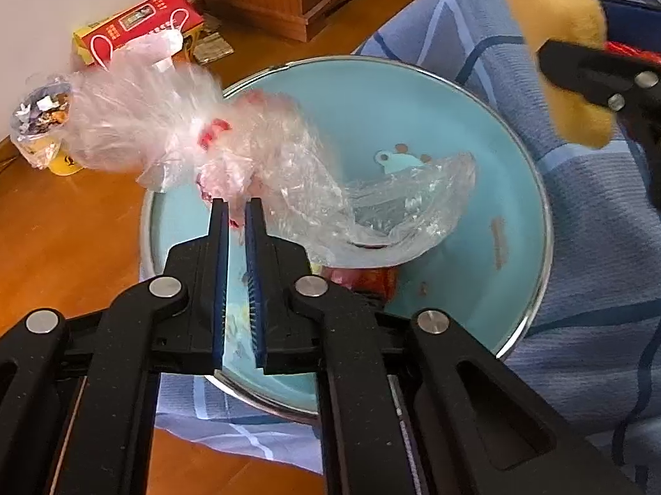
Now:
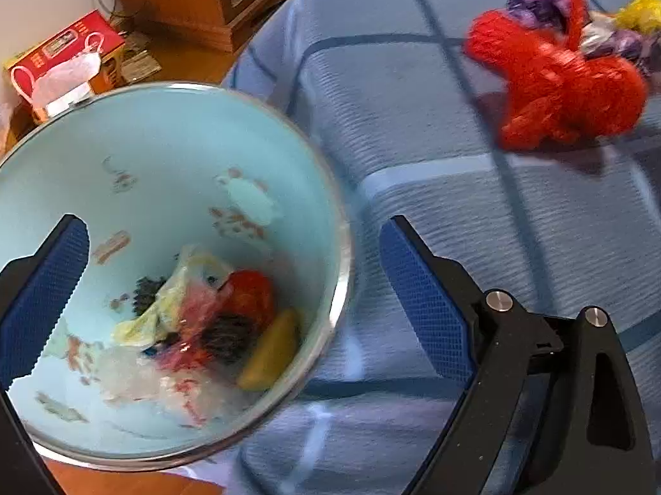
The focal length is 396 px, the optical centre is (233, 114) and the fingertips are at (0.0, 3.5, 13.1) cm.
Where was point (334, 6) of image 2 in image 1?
[490, 8]
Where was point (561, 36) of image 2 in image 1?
out of view
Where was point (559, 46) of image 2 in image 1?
out of view
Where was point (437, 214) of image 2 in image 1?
[605, 180]
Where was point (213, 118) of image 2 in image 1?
[397, 94]
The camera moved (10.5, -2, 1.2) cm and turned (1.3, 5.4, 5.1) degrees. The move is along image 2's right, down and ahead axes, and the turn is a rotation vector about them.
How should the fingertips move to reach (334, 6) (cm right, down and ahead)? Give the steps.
In image 1: (490, 8)
Lens distortion: too large to triangulate
Estimated depth ≈ 27.9 cm
Right of the camera ≈ 7.5 cm
Down from the camera ≈ -8.0 cm
Offset = (right, down, depth) − fingertips = (7.5, -8.0, 27.9) − (0.0, 3.5, 13.1) = (7.5, -11.5, 14.8) cm
Between the fingers? no
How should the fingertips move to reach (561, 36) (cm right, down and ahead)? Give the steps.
In image 1: out of view, so can't triangulate
Estimated depth ≈ 15.9 cm
Right of the camera ≈ 18.2 cm
Down from the camera ≈ -4.3 cm
Offset = (right, down, depth) − fingertips = (18.2, -4.3, 15.9) − (0.0, 3.5, 13.1) = (18.2, -7.8, 2.8) cm
Between the fingers? no
